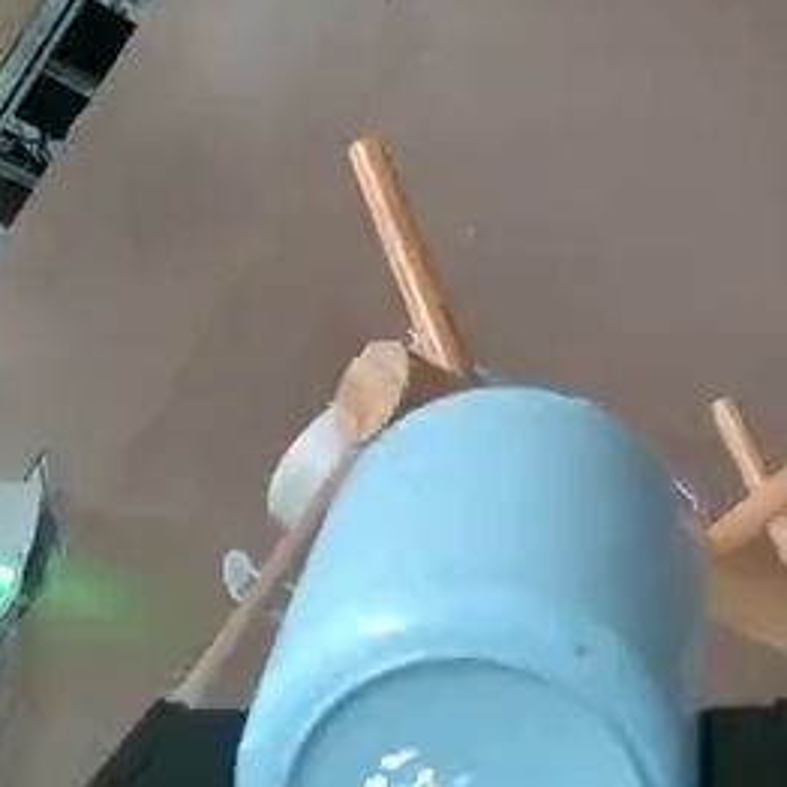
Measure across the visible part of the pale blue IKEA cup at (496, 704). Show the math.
Real size ≈ 4.5 cm
Endpoints: (255, 696), (691, 711)
Size in pixels = √((691 - 255)² + (711 - 696)²) = 436 px
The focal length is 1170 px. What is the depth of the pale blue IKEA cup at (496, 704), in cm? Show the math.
Distance from the camera = focal length × real size / size in pixels = 1170 × 4.5 / 436 = 12.1 cm
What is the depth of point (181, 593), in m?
0.981
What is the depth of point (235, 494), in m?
0.984
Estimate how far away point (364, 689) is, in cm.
11.6
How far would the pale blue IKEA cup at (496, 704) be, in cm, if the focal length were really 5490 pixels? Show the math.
Distance from the camera = focal length × real size / size in pixels = 5490 × 4.5 / 436 = 56.7 cm
